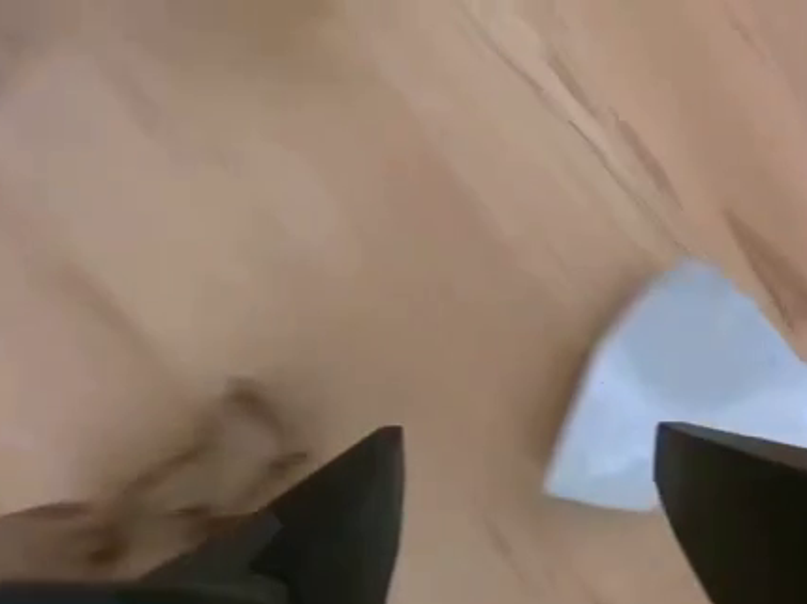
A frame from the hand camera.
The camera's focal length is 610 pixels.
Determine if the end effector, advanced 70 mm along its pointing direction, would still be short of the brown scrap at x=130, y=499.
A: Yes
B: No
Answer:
B
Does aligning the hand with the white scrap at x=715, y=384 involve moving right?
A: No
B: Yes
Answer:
B
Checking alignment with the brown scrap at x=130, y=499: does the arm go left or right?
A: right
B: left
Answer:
B
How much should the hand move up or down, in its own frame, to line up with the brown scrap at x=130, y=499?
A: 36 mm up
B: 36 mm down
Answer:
B
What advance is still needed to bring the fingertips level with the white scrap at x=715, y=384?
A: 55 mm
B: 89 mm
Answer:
A
